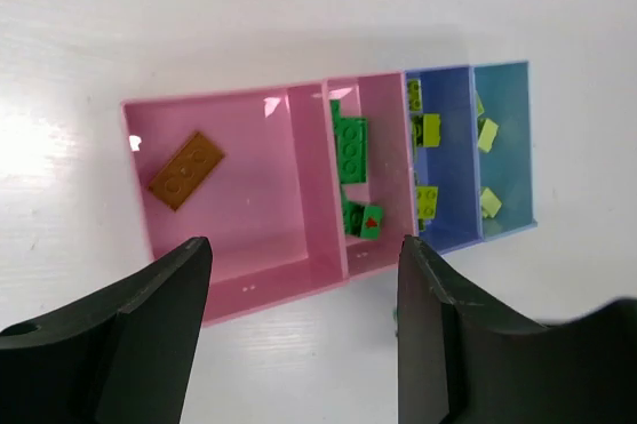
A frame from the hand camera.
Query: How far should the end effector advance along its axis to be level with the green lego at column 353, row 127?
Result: 24.1 cm
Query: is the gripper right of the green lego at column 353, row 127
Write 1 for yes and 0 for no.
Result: 0
